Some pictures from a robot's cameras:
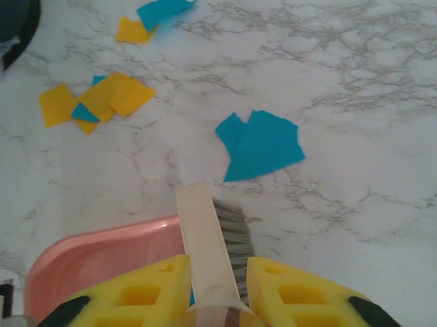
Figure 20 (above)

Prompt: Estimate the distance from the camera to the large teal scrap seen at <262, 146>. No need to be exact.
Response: Roughly 265 mm from the viewpoint.

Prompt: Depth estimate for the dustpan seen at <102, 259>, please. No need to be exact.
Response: It's about 252 mm away.

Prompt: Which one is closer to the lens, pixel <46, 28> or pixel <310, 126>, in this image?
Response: Pixel <310, 126> is the nearer one.

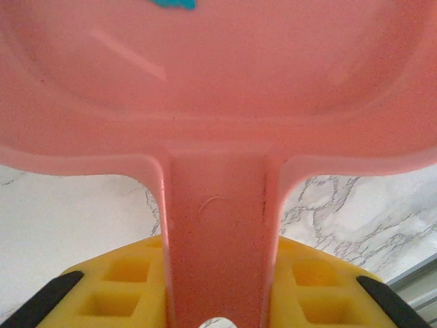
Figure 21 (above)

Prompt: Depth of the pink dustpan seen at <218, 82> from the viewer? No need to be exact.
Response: Approximately 82 mm.

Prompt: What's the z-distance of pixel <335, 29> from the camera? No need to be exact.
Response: Looks like 76 mm.

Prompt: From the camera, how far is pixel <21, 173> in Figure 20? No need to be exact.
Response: I'd say 291 mm.

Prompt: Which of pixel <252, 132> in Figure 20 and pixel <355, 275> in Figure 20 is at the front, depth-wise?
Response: Pixel <355, 275> in Figure 20 is nearer the lens.

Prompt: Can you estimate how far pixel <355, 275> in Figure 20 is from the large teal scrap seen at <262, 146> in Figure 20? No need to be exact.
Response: Best guess: 137 mm.

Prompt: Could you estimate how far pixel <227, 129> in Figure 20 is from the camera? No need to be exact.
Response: That's 277 mm.

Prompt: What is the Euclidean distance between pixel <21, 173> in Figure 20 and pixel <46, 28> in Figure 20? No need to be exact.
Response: About 213 mm apart.

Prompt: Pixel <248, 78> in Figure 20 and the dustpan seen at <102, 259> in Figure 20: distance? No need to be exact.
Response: I get 238 mm.

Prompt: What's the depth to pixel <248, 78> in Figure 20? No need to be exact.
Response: Pixel <248, 78> in Figure 20 sits about 295 mm away.

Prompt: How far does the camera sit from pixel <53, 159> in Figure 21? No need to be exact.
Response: Maybe 56 mm.

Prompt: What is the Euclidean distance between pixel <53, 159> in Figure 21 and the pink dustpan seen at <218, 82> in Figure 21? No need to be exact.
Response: Approximately 50 mm.

